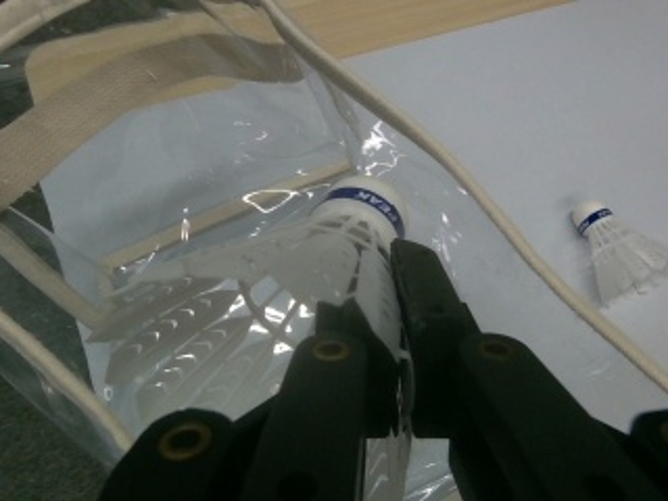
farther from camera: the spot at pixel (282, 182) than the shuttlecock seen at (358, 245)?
yes
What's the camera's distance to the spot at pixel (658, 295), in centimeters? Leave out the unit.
35.2
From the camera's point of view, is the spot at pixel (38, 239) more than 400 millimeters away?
no
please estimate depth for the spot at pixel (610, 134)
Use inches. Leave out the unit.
15.4
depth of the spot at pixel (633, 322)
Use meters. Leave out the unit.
0.343
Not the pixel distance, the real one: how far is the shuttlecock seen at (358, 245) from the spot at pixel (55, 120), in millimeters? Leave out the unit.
180
